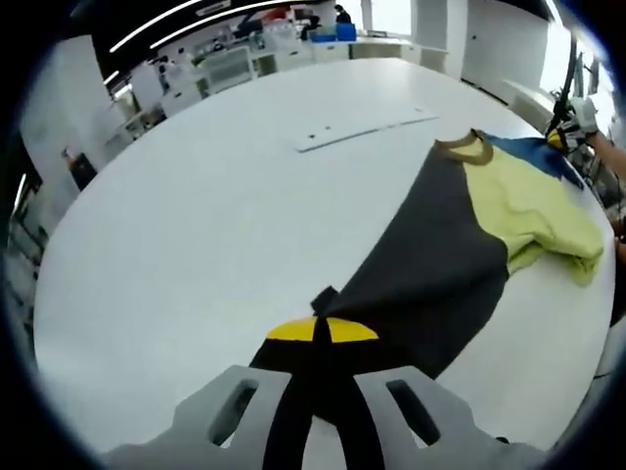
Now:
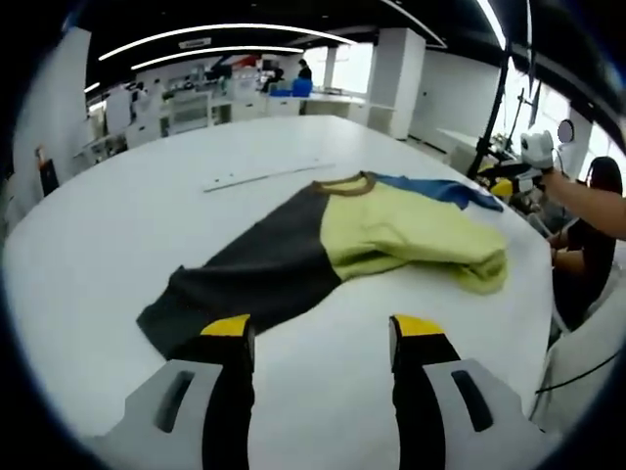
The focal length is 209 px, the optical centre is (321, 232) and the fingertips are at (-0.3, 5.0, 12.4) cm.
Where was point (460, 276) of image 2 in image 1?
[573, 268]
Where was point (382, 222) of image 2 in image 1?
[532, 208]
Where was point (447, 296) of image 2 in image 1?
[566, 288]
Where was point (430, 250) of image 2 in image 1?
[566, 241]
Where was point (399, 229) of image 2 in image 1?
[544, 216]
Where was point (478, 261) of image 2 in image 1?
[590, 257]
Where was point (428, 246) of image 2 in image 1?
[566, 239]
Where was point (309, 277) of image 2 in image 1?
[486, 279]
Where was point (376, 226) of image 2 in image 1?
[527, 212]
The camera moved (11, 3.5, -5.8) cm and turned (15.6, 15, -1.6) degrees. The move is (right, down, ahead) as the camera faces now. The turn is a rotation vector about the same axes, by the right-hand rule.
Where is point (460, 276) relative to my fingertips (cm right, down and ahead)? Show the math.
Match in image 1: (573, 268)
Lens distortion: too large to triangulate
Depth by eye ≈ 22.6 cm
Right of the camera ≈ 18.3 cm
Down from the camera ≈ 5.8 cm
Offset = (right, down, depth) - fingertips = (18.3, 5.8, 22.6) - (-0.3, 5.0, 12.4) = (18.6, 0.8, 10.2) cm
If I closed now, would that point be between the fingertips? no
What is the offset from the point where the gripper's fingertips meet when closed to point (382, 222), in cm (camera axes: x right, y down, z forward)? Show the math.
Match in image 1: (532, 208)
Lens distortion: too large to triangulate
Depth by eye ≈ 26.0 cm
Right of the camera ≈ 7.9 cm
Down from the camera ≈ -1.2 cm
Offset = (right, down, depth) - fingertips = (7.9, -1.2, 26.0) - (-0.3, 5.0, 12.4) = (8.2, -6.2, 13.6) cm
If I closed now, would that point be between the fingertips? no
